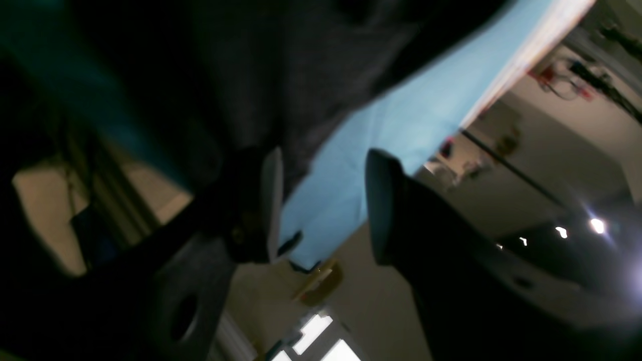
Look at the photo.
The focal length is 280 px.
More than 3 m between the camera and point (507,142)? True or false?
True
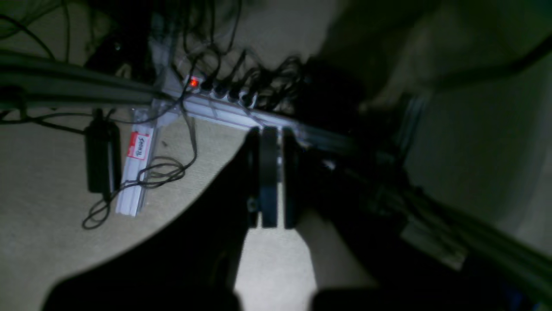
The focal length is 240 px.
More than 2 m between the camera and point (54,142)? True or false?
False
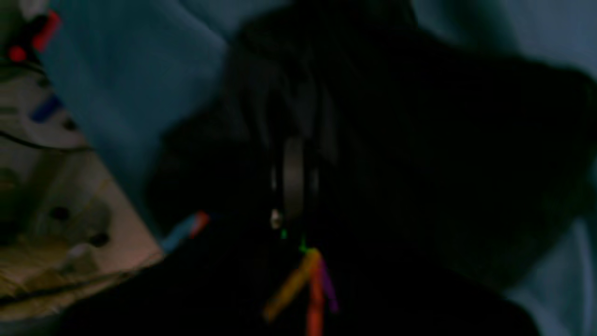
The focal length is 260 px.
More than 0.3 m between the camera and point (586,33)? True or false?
False
